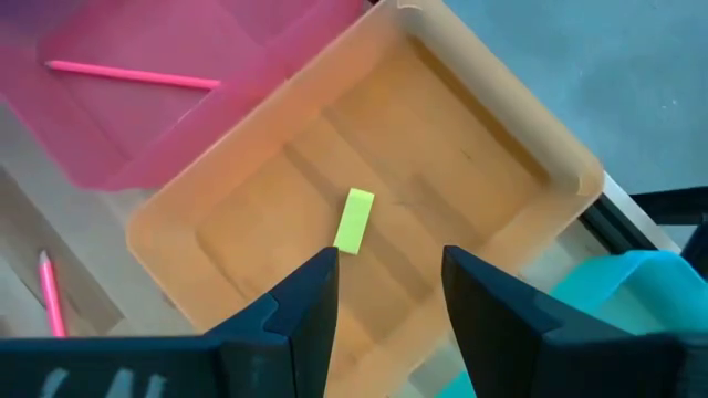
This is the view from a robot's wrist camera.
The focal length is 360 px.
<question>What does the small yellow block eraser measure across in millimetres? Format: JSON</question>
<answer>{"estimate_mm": 20}</answer>
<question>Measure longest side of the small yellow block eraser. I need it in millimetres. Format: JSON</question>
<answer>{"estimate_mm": 50}</answer>
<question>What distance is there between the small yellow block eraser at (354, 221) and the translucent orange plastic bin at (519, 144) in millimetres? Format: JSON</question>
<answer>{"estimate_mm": 145}</answer>
